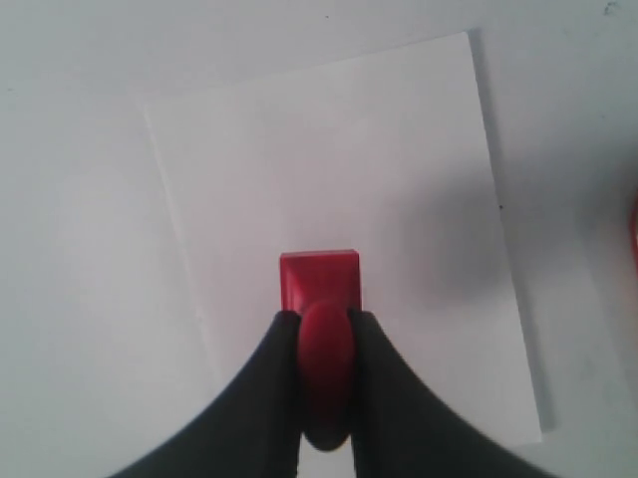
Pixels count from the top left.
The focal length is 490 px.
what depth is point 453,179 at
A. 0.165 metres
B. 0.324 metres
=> A
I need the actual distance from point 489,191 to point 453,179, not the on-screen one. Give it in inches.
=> 0.5 inches
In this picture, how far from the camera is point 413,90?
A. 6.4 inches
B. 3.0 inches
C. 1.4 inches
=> A
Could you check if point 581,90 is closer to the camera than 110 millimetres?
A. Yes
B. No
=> B
